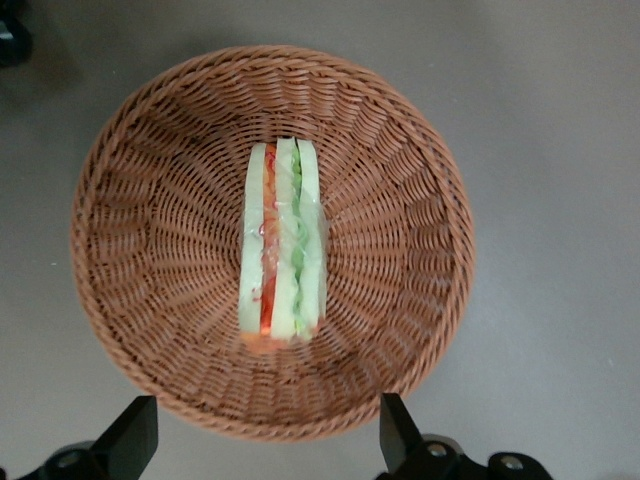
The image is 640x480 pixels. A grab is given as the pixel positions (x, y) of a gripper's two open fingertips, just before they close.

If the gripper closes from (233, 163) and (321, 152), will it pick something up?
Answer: No

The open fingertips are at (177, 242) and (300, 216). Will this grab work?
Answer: No

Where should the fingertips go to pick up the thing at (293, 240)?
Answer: [[233, 286], [335, 273]]

